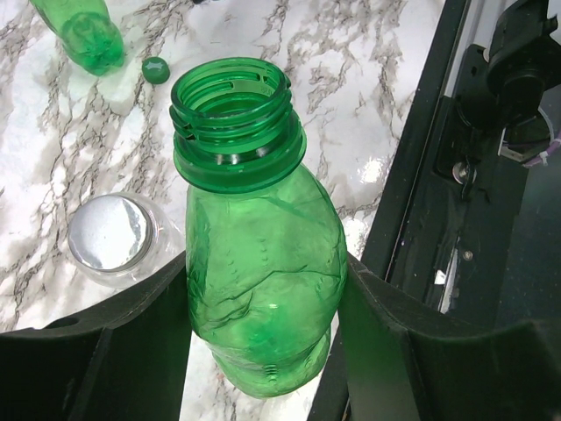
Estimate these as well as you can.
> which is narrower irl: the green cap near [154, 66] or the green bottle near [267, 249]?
green cap
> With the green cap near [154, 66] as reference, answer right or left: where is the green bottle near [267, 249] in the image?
right
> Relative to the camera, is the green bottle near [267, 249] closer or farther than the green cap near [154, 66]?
closer
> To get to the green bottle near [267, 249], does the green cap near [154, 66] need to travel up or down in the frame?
down
